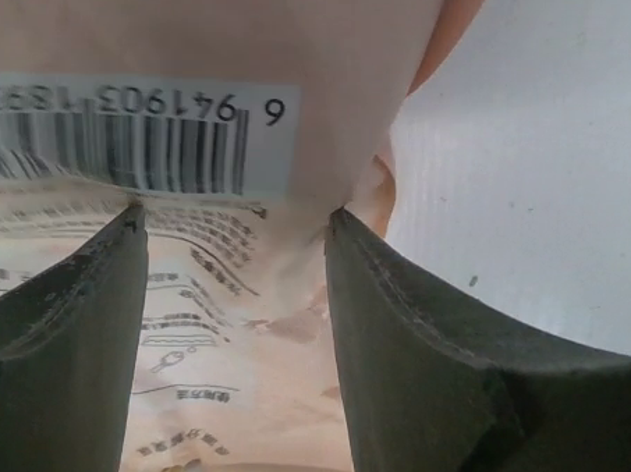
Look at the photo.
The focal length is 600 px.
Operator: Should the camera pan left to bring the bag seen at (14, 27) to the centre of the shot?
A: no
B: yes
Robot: B
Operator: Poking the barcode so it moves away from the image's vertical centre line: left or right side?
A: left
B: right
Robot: B
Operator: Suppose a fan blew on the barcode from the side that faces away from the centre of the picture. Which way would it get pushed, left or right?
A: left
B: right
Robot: B
